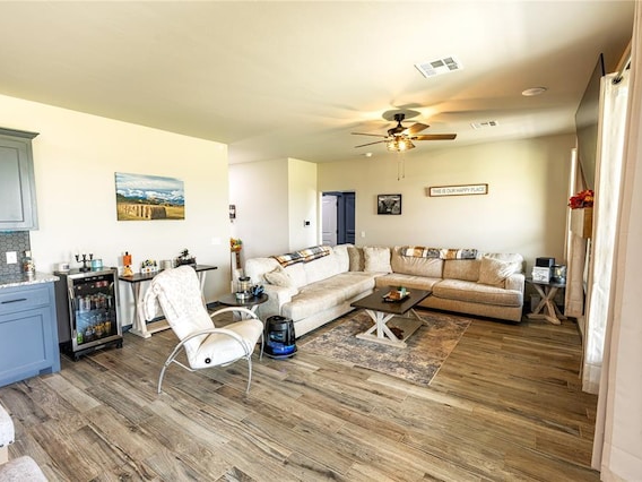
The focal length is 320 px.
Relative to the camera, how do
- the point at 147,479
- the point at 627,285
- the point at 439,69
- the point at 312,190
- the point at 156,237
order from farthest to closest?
1. the point at 312,190
2. the point at 156,237
3. the point at 439,69
4. the point at 147,479
5. the point at 627,285

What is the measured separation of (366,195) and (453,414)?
4.93 metres

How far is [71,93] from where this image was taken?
10.4ft

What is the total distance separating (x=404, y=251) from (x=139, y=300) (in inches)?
167

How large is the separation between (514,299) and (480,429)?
8.53ft

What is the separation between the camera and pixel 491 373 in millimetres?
3010

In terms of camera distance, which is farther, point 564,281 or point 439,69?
point 564,281

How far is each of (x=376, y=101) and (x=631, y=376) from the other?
9.78ft

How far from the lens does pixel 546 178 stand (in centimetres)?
503

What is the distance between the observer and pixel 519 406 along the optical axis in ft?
8.19

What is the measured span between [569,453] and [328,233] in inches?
278

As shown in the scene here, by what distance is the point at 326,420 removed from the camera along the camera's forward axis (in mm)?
2373

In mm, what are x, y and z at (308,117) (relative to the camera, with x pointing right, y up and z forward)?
(-155, 1497, 3919)

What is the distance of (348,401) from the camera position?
2608mm

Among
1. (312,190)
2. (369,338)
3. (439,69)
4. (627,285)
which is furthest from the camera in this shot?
(312,190)

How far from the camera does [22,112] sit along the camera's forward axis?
3351 mm

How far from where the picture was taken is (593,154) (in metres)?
2.63

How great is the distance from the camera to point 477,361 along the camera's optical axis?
3.27m

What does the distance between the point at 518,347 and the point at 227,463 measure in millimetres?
3199

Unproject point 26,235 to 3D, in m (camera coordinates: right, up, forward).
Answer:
(-3.06, 0.05, 3.39)

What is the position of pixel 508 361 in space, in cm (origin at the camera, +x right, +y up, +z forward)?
(189, -121, 326)

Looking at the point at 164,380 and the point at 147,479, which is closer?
the point at 147,479

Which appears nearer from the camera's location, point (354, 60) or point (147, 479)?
point (147, 479)
